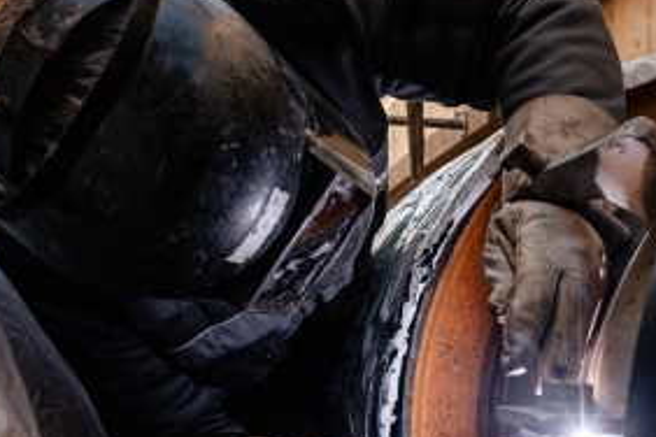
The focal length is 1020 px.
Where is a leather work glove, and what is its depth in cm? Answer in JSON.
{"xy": [545, 245], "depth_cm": 102.0}
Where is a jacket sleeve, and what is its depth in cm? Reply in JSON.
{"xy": [415, 12], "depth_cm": 132.4}
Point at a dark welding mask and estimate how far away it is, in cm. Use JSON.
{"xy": [170, 152], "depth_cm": 91.7}
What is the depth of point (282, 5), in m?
1.201
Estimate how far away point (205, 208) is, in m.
0.957
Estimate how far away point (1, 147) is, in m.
0.929
